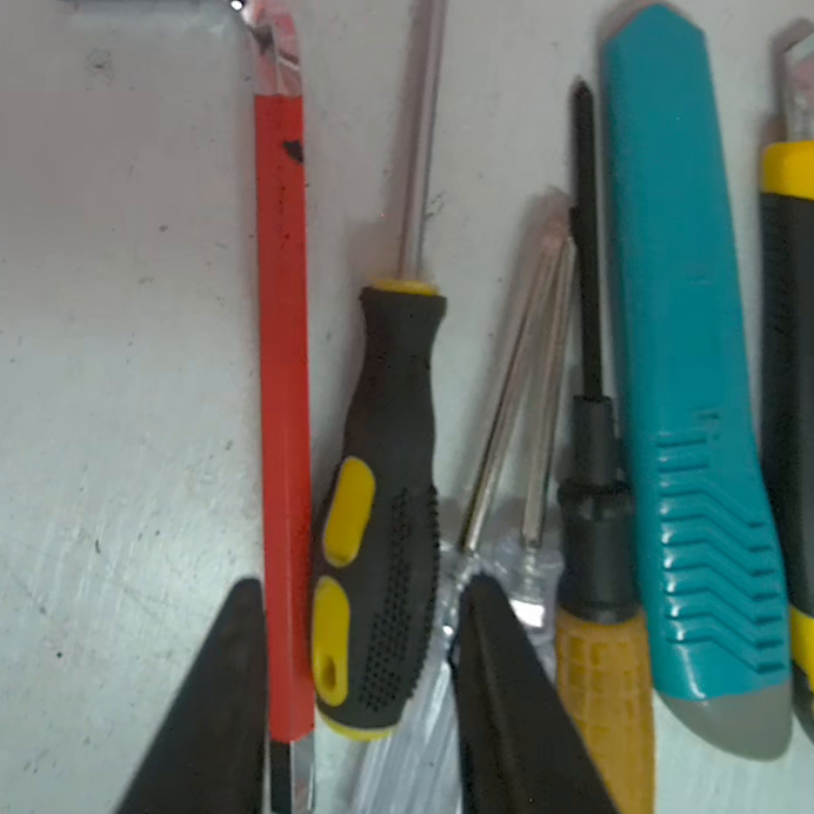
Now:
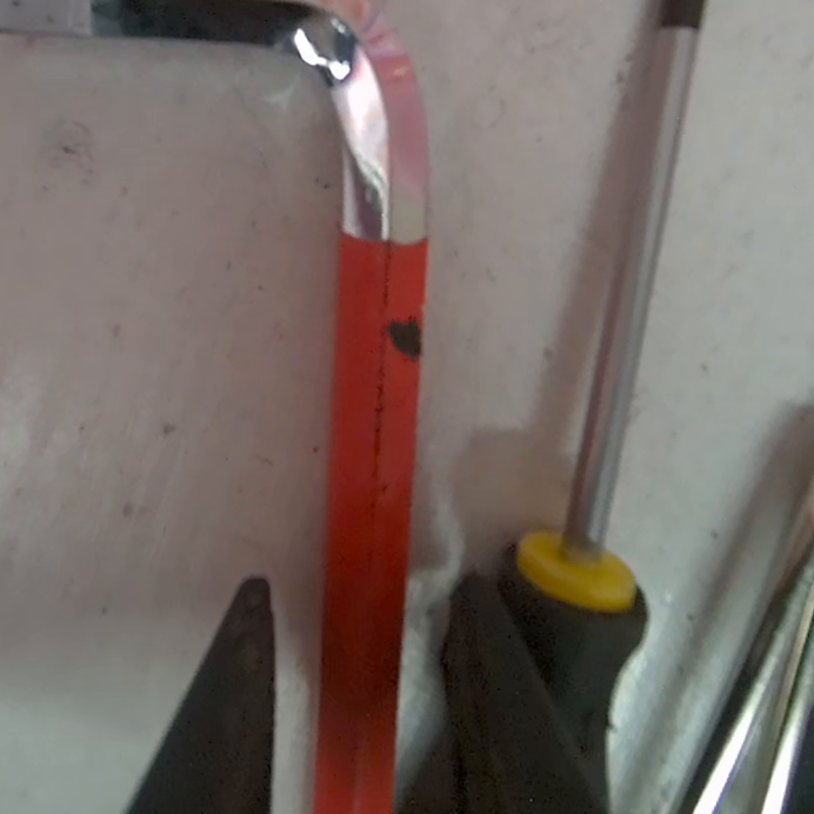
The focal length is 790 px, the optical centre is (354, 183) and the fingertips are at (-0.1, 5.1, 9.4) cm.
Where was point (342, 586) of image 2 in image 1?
[268, 303]
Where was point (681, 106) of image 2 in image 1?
[441, 18]
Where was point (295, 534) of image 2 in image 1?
[243, 290]
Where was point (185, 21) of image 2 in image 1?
out of view
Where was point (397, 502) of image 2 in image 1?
[296, 248]
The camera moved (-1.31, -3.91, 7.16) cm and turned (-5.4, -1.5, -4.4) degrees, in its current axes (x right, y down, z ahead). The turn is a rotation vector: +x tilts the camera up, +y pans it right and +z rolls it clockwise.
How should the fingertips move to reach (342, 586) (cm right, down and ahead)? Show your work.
In image 1: (268, 303)
Lens distortion: small
With the camera's turn undone = (268, 303) rotated by (5.4, 1.5, 4.4) degrees = (284, 221)
Parallax in y = 221 - 586 = -365 px
Pixels from centre = 221 - 183 = 38 px
Depth = (focal length * move down - pixels from centre * move ahead) / parallax = (790 * (-3.91) - 38 * 7.16) / (-365) = (-3088.9 - 272.08) / (-365) = -3360.98 / (-365) = 9.2 cm
Right of the camera: about -0.1 cm
Down from the camera: about 4.4 cm
Offset = (right, down, depth) - fingertips = (-0.1, 4.4, 9.2) - (-0.1, 5.1, 9.4) = (0.0, -0.7, -0.2) cm
Between the fingers? yes
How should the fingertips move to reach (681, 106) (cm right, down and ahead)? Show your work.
In image 1: (441, 18)
Lens distortion: small
With the camera's turn undone = (441, 18) rotated by (5.4, 1.5, 4.4) degrees = (480, -54)
Parallax in x = 480 - 681 = -201 px
Pixels from centre = 480 - 354 = 126 px
Depth = (focal length * move right - pixels from centre * move ahead) / parallax = (790 * (-1.31) - 126 * 7.16) / (-201) = (-1034.9 - 902.16) / (-201) = -1937.06 / (-201) = 9.6 cm
Right of the camera = (x - centre x) * depth / focal length = (681 - 354) * 9.6 / 790 = 4.0 cm
Down from the camera = (y - centre y) * depth / focal length = (106 - 183) * 9.6 / 790 = -0.9 cm
Offset = (right, down, depth) - fingertips = (4.0, -0.9, 9.6) - (-0.1, 5.1, 9.4) = (4.1, -6.0, 0.2) cm
Between the fingers? no
